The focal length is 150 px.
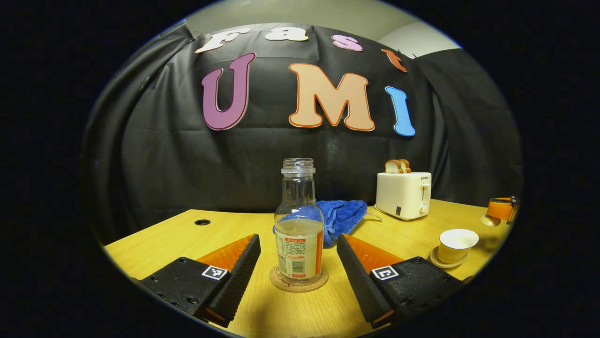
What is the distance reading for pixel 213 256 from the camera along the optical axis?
0.09m

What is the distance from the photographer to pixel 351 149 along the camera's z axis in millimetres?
508

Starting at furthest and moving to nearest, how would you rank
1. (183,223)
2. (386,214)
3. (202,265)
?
(386,214), (183,223), (202,265)

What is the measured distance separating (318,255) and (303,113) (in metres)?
0.47

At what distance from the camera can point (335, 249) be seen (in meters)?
0.25

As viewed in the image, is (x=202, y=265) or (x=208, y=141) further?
(x=208, y=141)

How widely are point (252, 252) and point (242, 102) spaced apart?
0.51 m

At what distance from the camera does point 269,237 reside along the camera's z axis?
31.3cm

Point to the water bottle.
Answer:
(299, 225)

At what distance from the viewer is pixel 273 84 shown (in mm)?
450

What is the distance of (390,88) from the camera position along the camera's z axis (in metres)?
0.52

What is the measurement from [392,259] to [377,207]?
1.583 ft

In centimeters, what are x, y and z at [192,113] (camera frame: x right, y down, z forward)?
(-40.6, -25.9, 42.4)

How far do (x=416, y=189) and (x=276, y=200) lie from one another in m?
0.44

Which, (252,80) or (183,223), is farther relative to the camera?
(252,80)

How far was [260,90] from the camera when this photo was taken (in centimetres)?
44.8

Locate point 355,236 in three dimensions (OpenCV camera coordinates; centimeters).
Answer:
(12.9, 16.3, 30.0)

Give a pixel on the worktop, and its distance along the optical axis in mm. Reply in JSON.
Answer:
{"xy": [187, 234], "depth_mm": 266}

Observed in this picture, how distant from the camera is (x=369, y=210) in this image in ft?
1.63

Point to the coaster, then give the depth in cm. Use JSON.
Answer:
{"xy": [298, 283], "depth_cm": 14.4}
